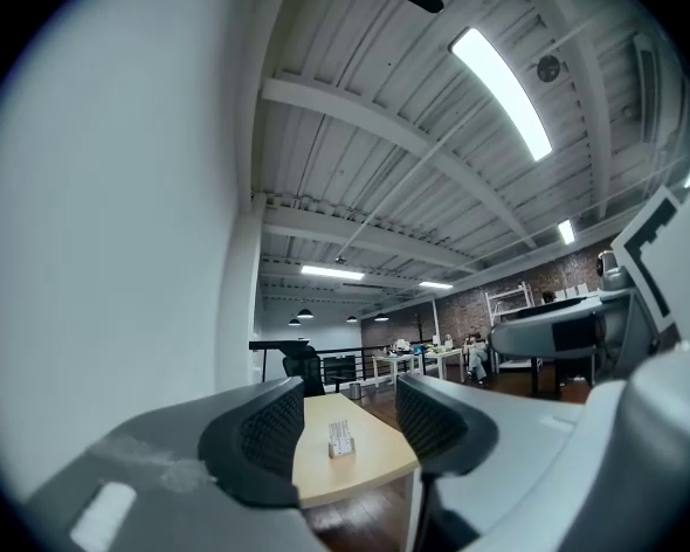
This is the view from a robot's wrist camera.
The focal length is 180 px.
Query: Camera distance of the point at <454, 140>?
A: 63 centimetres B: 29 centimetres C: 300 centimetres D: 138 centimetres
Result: D
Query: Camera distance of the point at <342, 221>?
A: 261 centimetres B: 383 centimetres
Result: A
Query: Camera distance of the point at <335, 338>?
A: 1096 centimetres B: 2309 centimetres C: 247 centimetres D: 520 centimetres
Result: D
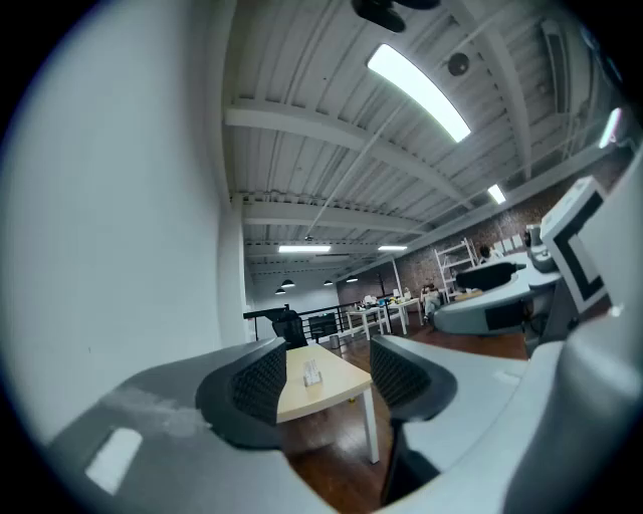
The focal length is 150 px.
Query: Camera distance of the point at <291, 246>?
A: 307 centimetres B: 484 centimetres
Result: A
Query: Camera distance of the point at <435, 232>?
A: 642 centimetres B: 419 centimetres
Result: B
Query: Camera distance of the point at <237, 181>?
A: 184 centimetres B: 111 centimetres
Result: A
